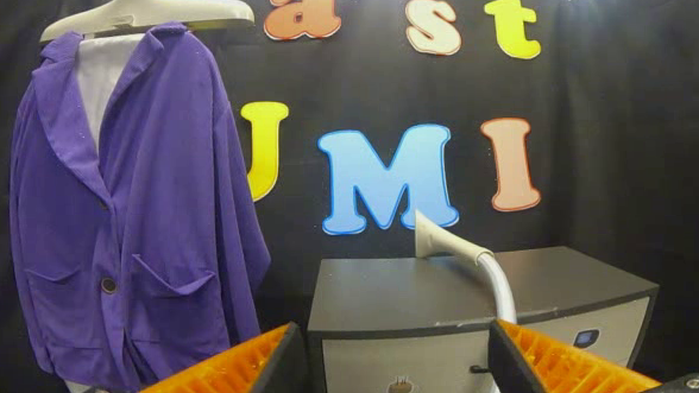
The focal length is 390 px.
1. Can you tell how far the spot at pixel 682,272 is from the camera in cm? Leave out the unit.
66.6
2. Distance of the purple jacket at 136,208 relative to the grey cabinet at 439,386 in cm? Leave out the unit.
47.8
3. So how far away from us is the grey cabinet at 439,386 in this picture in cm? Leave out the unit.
47.1
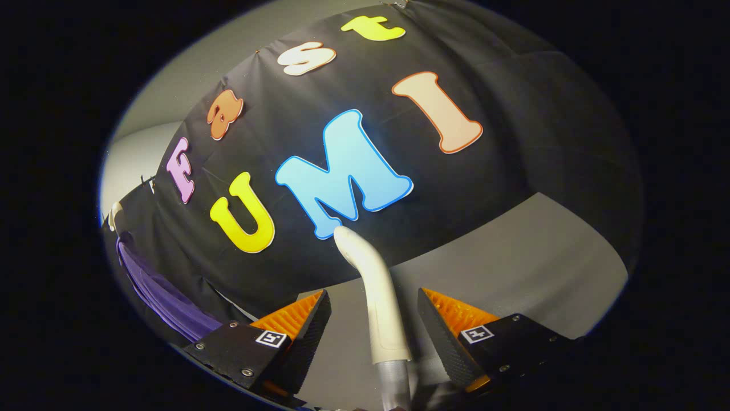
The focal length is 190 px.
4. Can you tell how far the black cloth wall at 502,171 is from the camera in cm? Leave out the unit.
47.1
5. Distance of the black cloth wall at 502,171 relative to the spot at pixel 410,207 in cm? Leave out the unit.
33.2
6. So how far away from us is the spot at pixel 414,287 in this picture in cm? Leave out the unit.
24.2
